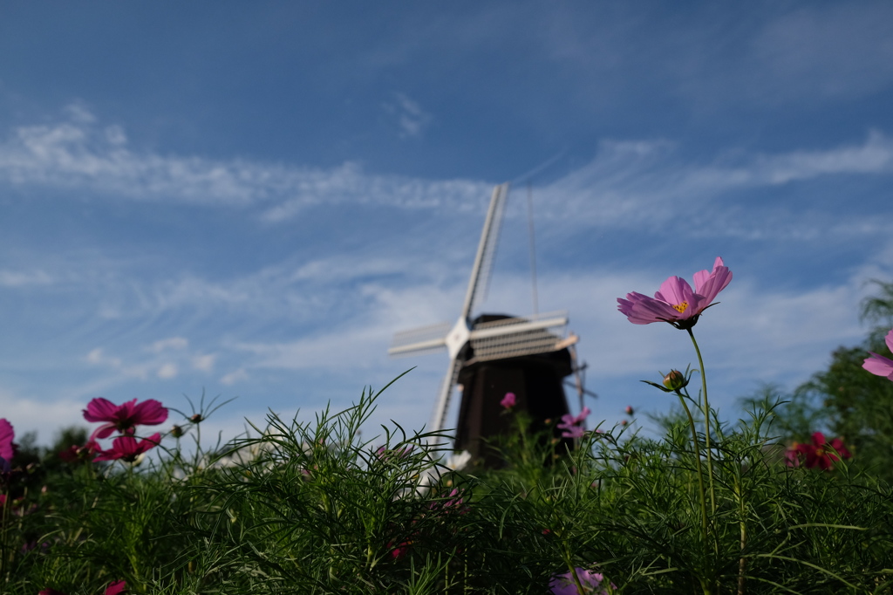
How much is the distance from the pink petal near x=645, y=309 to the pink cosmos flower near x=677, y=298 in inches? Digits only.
1.1
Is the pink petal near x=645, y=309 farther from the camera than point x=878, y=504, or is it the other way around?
point x=878, y=504
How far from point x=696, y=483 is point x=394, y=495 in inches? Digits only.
9.6
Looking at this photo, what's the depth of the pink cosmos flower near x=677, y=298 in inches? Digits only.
24.2
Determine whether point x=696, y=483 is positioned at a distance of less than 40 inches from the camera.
Yes
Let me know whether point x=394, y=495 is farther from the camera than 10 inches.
Yes
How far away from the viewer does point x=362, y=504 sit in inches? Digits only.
24.2
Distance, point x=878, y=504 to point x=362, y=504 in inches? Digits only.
15.1
